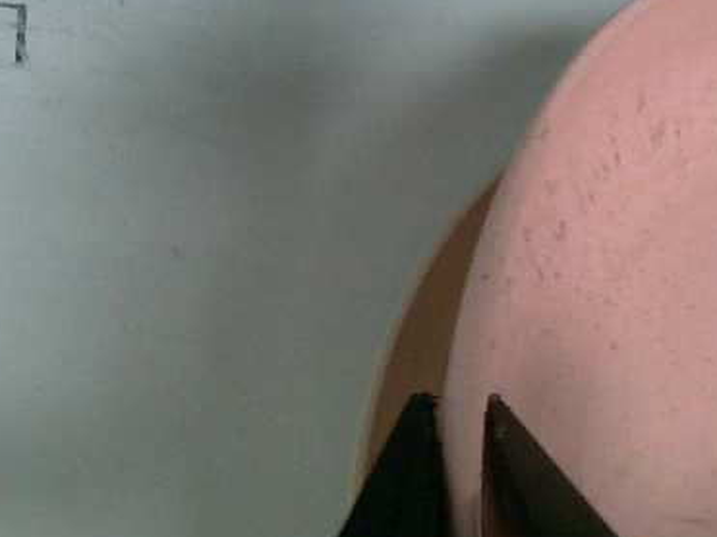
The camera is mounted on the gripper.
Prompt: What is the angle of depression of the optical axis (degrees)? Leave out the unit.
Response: 67

